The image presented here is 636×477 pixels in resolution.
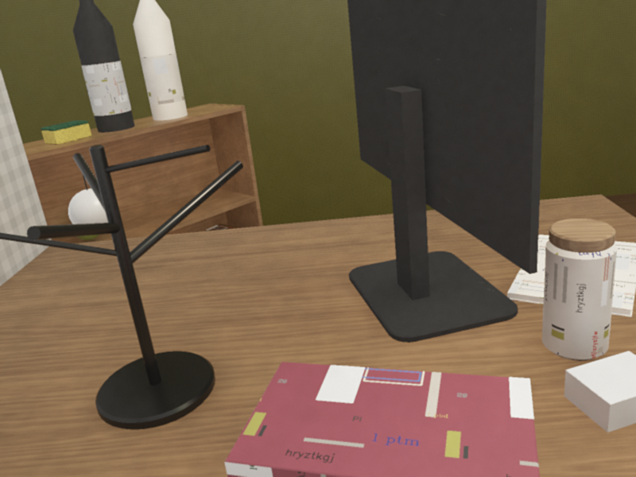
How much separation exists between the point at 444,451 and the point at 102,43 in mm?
1230

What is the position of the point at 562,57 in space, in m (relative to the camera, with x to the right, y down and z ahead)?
(1.112, -0.822, 2.597)

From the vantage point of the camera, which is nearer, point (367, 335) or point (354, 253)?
point (367, 335)

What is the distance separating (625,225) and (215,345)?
0.687m

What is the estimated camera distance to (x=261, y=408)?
1.441ft

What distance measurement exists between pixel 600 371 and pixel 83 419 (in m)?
0.527

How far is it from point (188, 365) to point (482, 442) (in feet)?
1.254

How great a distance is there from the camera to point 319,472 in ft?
1.218

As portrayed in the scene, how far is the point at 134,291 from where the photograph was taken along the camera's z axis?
591 mm

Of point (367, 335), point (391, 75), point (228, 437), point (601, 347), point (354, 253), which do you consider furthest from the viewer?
point (354, 253)

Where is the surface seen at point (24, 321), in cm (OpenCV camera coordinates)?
(-43.5, 12.3, 84.6)

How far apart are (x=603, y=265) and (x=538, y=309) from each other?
0.166 metres

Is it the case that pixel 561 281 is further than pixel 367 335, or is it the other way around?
pixel 367 335

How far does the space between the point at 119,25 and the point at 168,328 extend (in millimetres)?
2209

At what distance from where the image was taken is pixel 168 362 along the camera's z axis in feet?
2.201

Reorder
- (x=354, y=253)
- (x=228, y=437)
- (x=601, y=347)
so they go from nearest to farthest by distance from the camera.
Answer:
1. (x=228, y=437)
2. (x=601, y=347)
3. (x=354, y=253)

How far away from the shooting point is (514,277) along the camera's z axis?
80.6 cm

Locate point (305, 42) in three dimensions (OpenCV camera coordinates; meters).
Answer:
(-0.056, -0.888, 2.589)

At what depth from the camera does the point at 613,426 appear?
0.509 meters

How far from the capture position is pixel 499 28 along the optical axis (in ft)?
1.587

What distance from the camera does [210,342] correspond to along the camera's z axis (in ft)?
2.401

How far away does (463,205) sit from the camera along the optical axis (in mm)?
615

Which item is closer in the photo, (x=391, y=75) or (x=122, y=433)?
(x=122, y=433)
